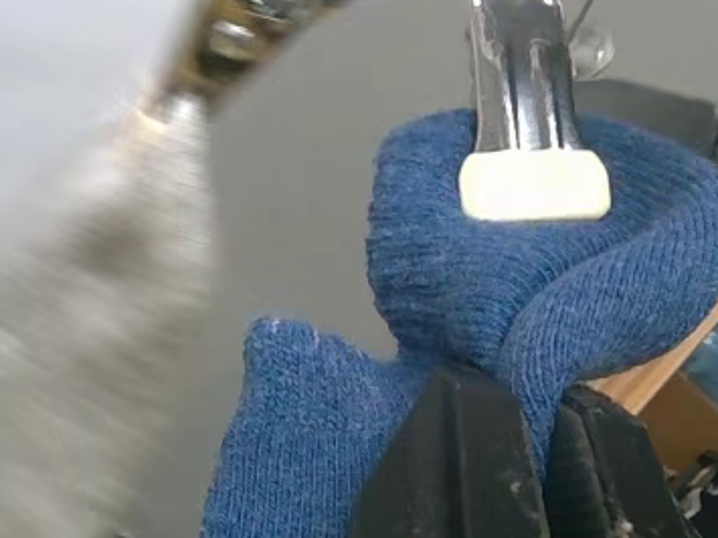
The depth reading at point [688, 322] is 10.4 cm.
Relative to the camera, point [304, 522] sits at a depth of 8.7 cm.
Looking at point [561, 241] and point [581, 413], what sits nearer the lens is point [581, 413].
